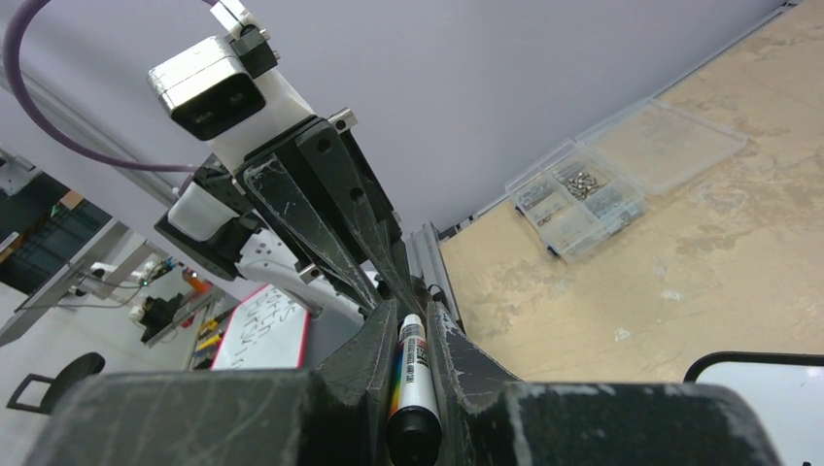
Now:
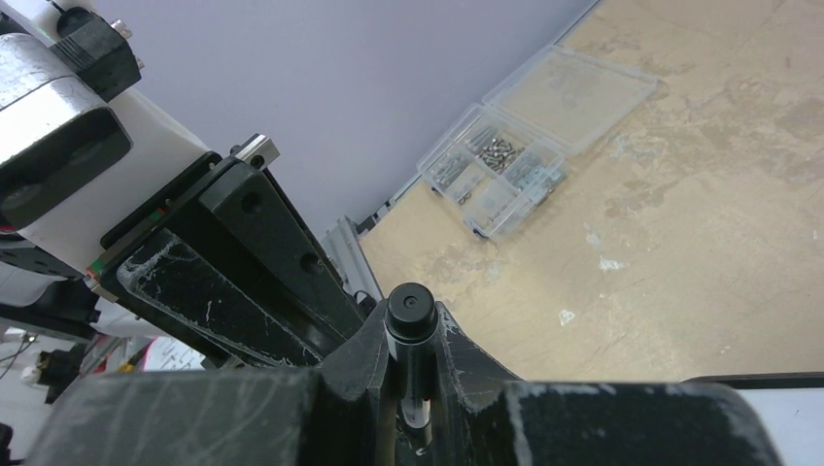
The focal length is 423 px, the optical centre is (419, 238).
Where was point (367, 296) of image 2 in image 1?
[441, 291]
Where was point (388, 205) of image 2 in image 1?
[471, 219]
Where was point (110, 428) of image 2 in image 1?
on the gripper
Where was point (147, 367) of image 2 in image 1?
[231, 325]
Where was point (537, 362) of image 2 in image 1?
[587, 369]
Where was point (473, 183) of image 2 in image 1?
[554, 209]
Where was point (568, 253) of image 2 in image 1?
[634, 280]
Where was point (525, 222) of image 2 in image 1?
[597, 248]
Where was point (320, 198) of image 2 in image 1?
[413, 201]
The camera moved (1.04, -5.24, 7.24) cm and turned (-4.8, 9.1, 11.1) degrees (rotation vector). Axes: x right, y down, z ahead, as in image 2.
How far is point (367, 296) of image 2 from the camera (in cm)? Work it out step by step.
In image 1: (441, 291)
Lens distortion: small
Without the rotation = (441, 291) rotated by (4.8, -9.1, -11.1) degrees = (380, 257)
Parallax in y = 257 − 296 = -39 px
Pixels from centre = 257 − 238 = 19 px
Depth = (focal length × move down − pixels from centre × move ahead) / parallax = (423 × (-5.24) − 19 × 7.24) / (-39) = (-2216.52 − 137.56) / (-39) = -2354.08 / (-39) = 60.4 cm
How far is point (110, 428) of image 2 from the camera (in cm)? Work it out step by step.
In image 1: it moves with the camera, so can't triangulate
Depth ≈ 3.1 cm
